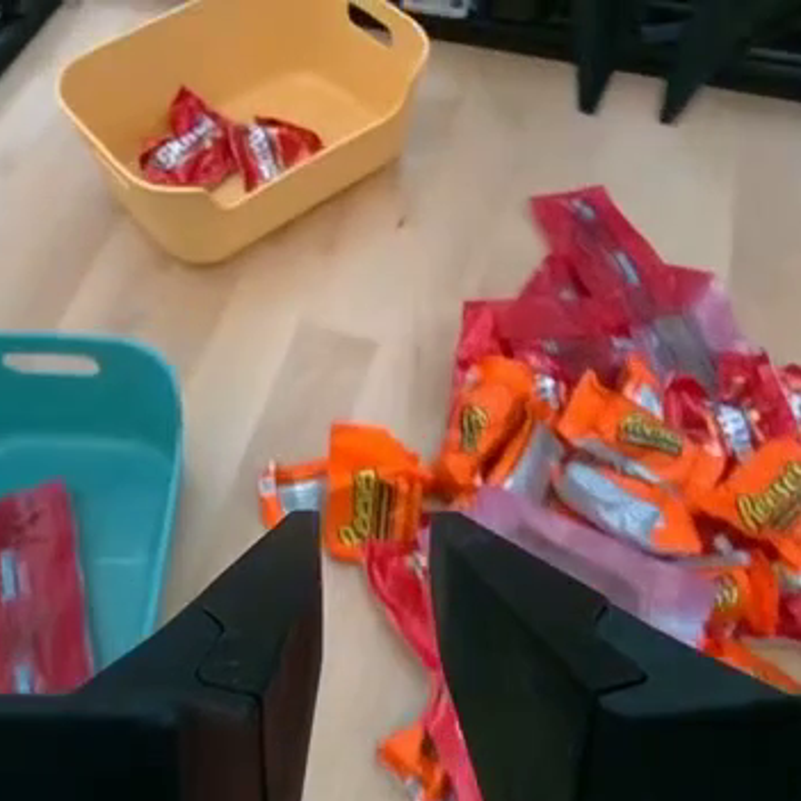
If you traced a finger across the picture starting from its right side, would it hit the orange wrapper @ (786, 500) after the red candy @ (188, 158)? no
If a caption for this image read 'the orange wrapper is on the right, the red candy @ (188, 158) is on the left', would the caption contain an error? no
